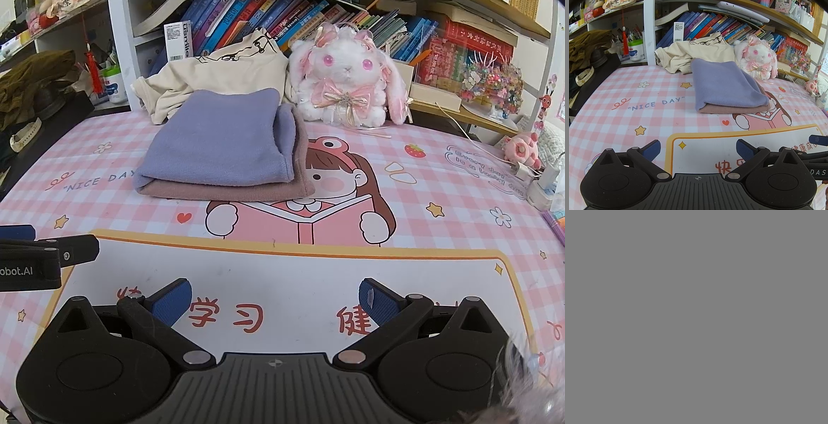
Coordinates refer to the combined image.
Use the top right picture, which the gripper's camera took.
The estimated depth of the folded mauve garment @ (732,109) from the camera is 284mm.
Measured from the camera, the white plush rabbit @ (758,61) is 399mm away.
Pixel (645,122) is at a depth of 252mm.
Measured in 3D, the distance from the folded purple garment @ (724,85) to the white plush rabbit @ (758,61) is 229mm.
From the lens, the crumpled cream shirt @ (698,51) is about 424mm away.
Measured from the camera, the pink checked mat @ (633,90) is 334mm away.
